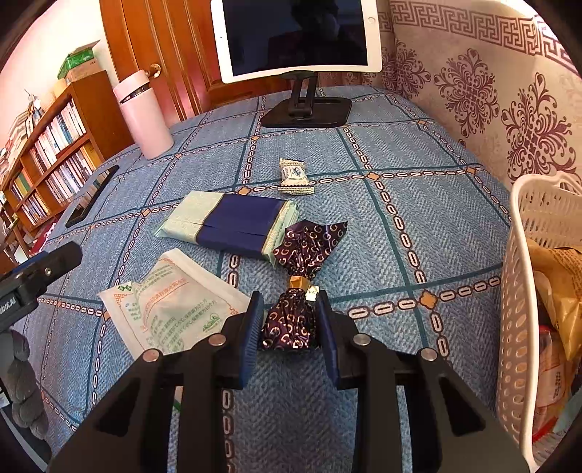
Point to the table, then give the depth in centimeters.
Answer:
(400, 226), 15.4 centimeters

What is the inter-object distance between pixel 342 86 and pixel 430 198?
0.384m

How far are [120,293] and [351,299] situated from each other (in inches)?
6.06

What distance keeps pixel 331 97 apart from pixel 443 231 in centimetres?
34.1

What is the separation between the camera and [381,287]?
0.128 m

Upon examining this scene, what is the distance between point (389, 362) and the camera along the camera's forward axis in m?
0.063

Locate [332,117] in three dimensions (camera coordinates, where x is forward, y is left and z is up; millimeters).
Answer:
(291, -64, 181)

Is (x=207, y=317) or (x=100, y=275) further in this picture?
(x=100, y=275)

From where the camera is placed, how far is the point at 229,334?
0.083 metres

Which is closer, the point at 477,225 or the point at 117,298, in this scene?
the point at 117,298

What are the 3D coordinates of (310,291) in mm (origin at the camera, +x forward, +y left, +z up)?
(124, -12, -28)

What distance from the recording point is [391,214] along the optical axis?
0.531ft

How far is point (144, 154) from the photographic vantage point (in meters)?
0.324

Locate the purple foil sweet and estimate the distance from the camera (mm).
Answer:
(291, 324), 104 mm

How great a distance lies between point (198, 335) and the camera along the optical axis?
11.9 cm

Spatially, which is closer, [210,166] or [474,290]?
[474,290]

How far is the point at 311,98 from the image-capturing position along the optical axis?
29.0cm

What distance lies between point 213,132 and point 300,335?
356mm

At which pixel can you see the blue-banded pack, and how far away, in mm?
[236, 227], 160 mm

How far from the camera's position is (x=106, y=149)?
647 mm
